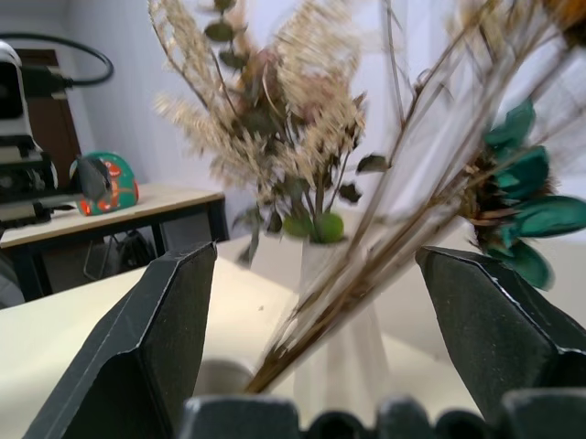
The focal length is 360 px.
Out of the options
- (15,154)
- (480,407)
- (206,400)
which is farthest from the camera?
(15,154)

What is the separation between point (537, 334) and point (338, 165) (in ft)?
0.616

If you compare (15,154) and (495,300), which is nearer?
(495,300)

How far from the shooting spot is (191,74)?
0.223 m

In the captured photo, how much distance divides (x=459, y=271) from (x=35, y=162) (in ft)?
0.806

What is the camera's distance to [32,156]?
8.68 inches

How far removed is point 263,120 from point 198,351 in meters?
0.168

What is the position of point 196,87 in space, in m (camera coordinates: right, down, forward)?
(-0.059, -0.084, 0.226)

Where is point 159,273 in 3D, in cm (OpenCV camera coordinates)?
(-2.6, 1.1, 7.3)

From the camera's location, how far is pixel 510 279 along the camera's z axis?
0.237ft

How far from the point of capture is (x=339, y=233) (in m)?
0.260

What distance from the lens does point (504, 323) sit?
6.8cm

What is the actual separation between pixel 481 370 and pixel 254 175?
0.186 m

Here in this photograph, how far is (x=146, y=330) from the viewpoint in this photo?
0.198 ft

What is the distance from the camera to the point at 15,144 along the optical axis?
0.726ft

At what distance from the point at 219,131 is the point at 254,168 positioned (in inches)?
1.27

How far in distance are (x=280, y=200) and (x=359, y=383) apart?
0.477 ft

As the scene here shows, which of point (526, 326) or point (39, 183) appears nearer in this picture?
point (526, 326)

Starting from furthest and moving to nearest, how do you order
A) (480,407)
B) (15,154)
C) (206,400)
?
1. (15,154)
2. (480,407)
3. (206,400)

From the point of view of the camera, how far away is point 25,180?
0.221m

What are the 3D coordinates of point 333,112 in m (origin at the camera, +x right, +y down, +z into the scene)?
(0.027, -0.066, 0.220)

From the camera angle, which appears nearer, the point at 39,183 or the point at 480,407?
the point at 480,407

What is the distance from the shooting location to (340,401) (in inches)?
10.37
